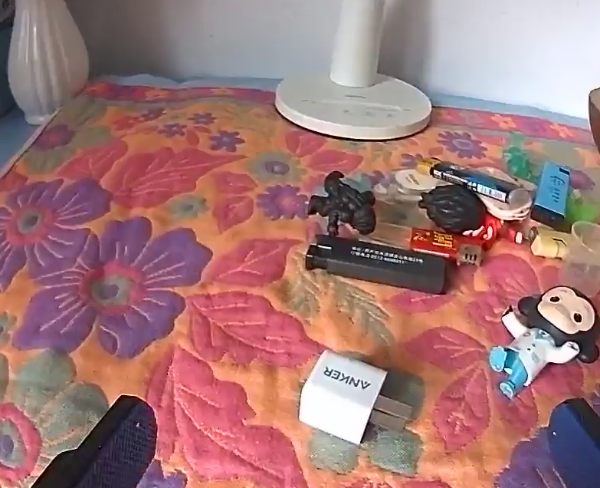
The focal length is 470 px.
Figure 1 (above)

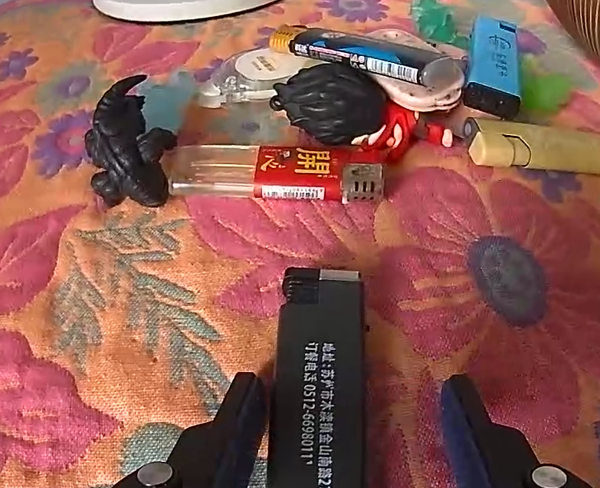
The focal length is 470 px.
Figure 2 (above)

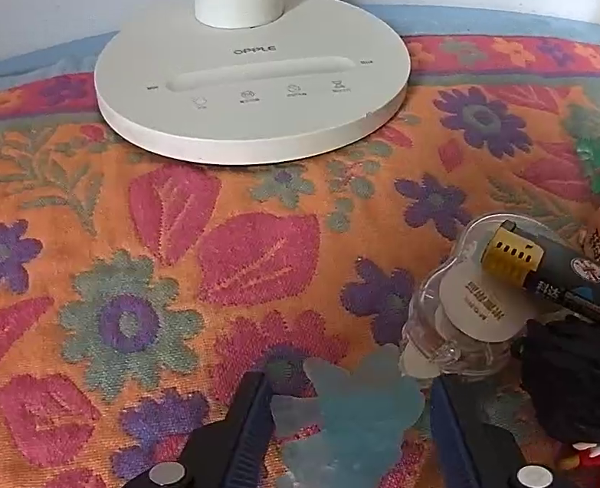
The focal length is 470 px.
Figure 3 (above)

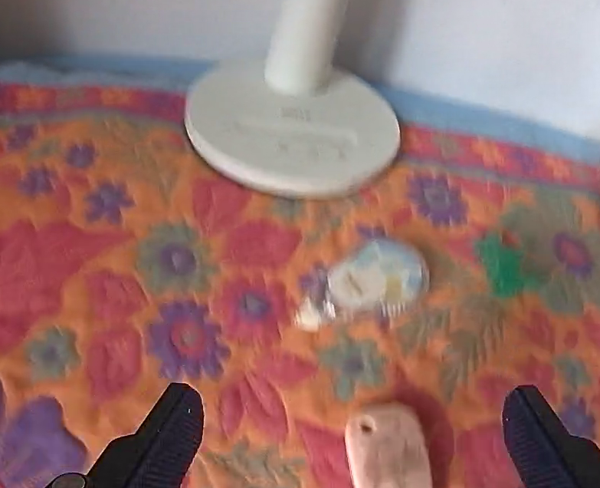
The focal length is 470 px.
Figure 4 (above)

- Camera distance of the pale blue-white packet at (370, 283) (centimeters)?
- 22.6 cm
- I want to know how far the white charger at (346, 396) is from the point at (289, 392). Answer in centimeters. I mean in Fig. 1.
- 3.6 cm
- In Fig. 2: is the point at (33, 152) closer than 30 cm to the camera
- Yes
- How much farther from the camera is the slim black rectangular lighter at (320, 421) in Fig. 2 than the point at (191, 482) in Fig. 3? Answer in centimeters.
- 3.0 cm
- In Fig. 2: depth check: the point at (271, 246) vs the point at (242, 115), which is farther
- The point at (242, 115)
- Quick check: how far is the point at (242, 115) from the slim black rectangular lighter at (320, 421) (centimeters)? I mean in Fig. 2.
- 13.1 cm
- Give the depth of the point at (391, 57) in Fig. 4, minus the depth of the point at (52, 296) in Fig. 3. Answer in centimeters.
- 26.9 cm
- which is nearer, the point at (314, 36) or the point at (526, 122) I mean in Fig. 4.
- The point at (314, 36)
